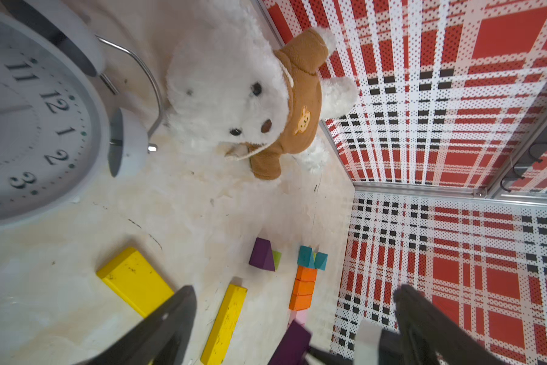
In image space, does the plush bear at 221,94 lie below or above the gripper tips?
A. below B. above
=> B. above
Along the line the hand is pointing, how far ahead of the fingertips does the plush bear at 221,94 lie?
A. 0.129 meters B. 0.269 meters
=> A. 0.129 meters
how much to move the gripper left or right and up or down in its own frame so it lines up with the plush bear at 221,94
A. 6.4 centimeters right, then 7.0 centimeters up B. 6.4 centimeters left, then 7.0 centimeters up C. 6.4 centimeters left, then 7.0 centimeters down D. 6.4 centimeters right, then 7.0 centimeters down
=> B. 6.4 centimeters left, then 7.0 centimeters up
